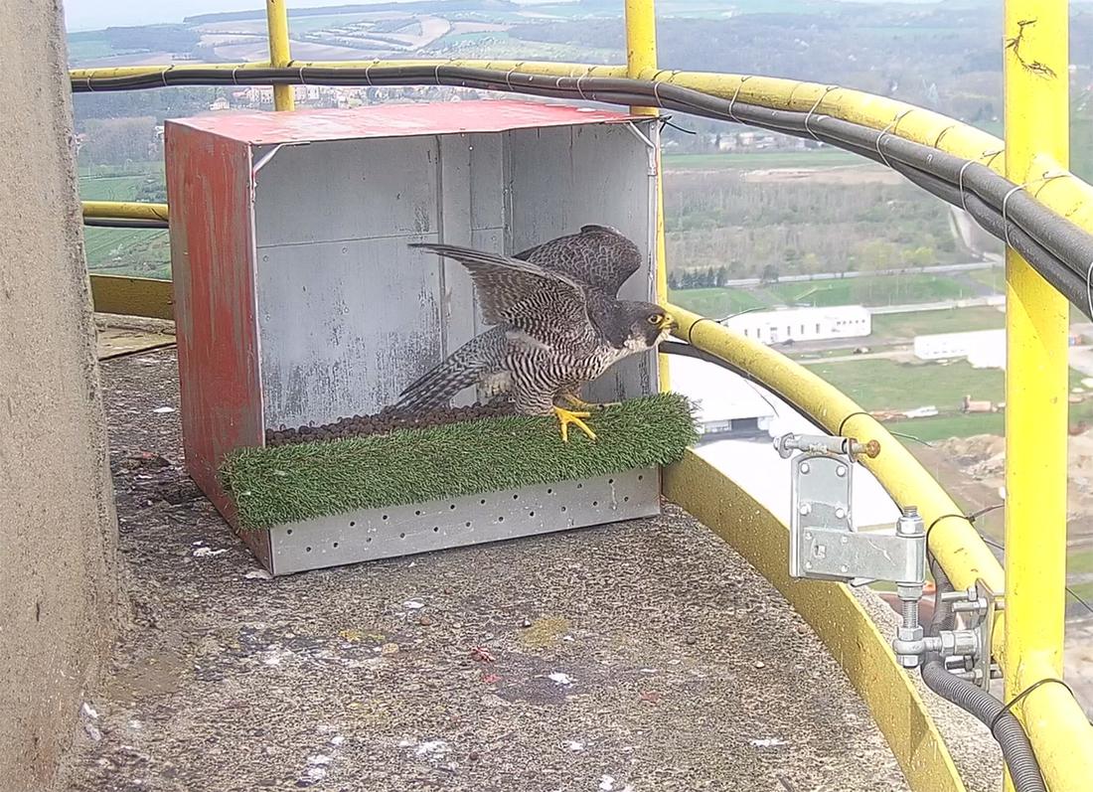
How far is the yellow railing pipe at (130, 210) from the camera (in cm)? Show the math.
Edge pixels: (82, 208), (168, 212)
Real size ≈ 30.5 cm
Apparent size = √((168 − 82)² + (212 − 208)²) = 86 px
Focal length ≈ 1450 px
Distance = focal length × real size / apparent size = 1450 × 30.5 / 86 = 514.2 cm
